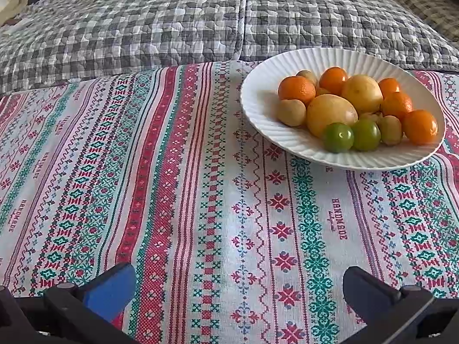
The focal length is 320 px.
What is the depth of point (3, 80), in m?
0.440
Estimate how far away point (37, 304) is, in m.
0.084
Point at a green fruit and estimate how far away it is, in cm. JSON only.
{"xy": [337, 137], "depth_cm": 26.0}
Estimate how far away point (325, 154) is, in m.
0.263
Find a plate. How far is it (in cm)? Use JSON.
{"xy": [260, 86], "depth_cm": 32.7}
